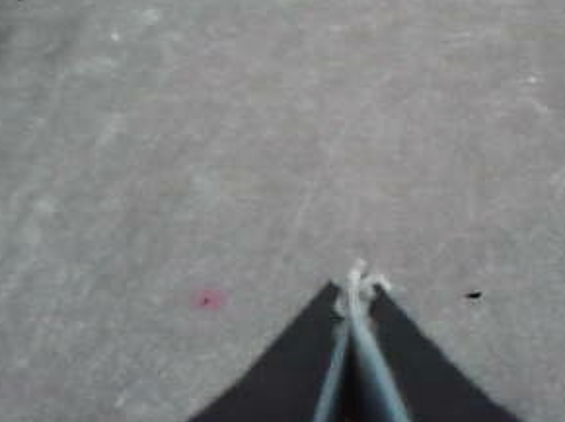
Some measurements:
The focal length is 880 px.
From the viewpoint of this photo, the spot at (441,207) is 331 mm away.
From the camera's viewpoint, the closer of the spot at (336,59) and the spot at (443,312) is the spot at (443,312).
The spot at (550,286) and the spot at (336,59) are 176 mm apart.
The real-world distance between the spot at (147,55) and the spot at (98,146) is approximately 79 mm.
In this photo, of the spot at (98,146) and the spot at (550,286), the more distant one is the spot at (98,146).
Measured from the camera, the spot at (32,84) is 422 mm away.
Measured from the camera, the spot at (147,55) is 438 mm away.
The direct distance between the spot at (441,207) and the spot at (443,312) works out to 54 mm.
